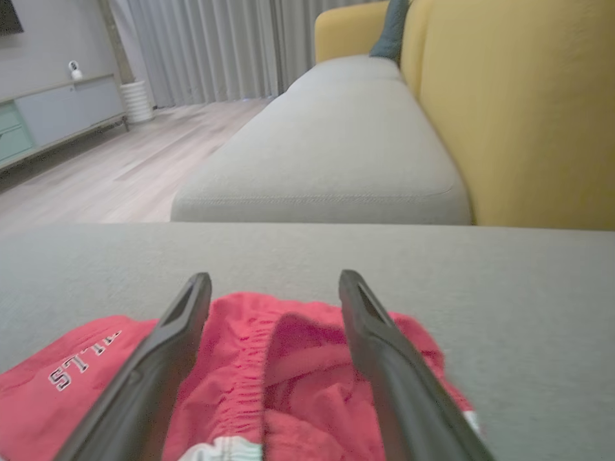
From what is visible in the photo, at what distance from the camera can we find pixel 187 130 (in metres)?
2.640

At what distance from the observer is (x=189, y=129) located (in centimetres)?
267.9

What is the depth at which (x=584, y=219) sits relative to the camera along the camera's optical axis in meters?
0.441

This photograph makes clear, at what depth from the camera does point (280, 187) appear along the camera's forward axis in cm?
57.6

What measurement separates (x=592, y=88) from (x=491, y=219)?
201 mm

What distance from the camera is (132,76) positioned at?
10.156 ft

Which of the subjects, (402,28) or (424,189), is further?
(402,28)

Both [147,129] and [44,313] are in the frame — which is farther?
[147,129]

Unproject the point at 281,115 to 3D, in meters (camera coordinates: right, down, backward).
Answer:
(-0.079, -0.342, -0.979)

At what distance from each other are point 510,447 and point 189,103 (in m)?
4.264

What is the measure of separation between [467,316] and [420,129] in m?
0.627

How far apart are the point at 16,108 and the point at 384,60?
2342mm

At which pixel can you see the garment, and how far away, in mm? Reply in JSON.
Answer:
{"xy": [296, 385], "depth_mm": 159}

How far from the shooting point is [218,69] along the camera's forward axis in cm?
355.8

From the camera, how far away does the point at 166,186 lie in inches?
62.38

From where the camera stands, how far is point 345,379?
16.7cm

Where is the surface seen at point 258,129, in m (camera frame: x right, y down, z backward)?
(-0.134, -0.271, -0.868)

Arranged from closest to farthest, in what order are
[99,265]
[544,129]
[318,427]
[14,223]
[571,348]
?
[318,427]
[571,348]
[99,265]
[544,129]
[14,223]
